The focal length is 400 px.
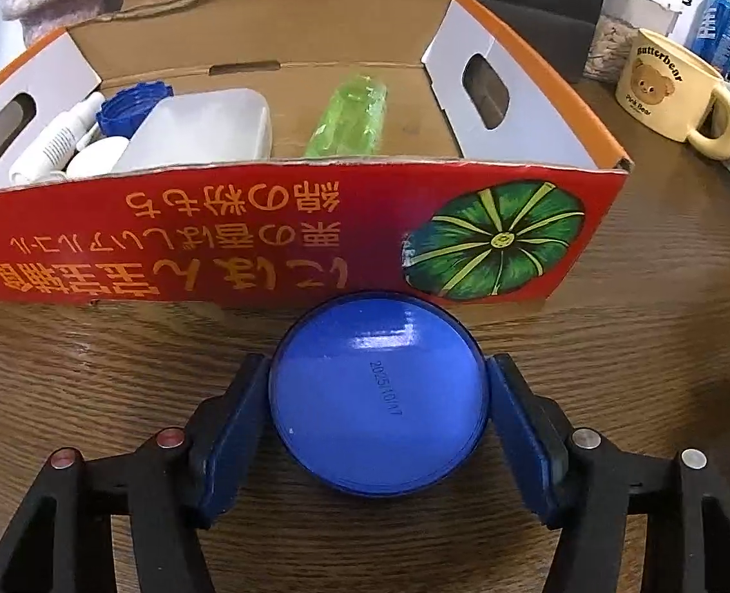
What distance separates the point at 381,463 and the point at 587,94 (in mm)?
347

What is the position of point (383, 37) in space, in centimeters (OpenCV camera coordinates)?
(1.3, -19.2, 24.9)

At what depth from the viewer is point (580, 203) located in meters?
0.103

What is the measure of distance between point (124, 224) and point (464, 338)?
4.28 inches

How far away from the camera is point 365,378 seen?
11.4cm

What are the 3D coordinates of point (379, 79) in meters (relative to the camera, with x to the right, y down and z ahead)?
(0.010, -0.156, 0.256)

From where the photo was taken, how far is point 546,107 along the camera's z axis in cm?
13.3

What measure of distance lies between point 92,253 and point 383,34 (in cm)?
25.1

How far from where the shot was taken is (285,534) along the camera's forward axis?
0.333ft

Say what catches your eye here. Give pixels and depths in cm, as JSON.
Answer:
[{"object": "red cardboard box", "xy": [252, 234], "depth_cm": 10.6}, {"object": "wooden table", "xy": [58, 363], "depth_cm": 12.4}, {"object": "blue tin", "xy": [379, 395], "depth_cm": 11.1}]

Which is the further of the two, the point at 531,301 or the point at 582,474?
the point at 531,301

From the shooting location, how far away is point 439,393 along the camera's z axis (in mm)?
112

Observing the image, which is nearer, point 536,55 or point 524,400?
point 524,400

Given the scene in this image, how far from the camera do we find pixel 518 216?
4.18 inches

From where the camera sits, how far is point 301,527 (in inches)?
4.06

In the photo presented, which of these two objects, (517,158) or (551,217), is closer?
(551,217)

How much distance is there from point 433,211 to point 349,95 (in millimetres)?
123

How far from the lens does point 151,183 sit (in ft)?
0.283
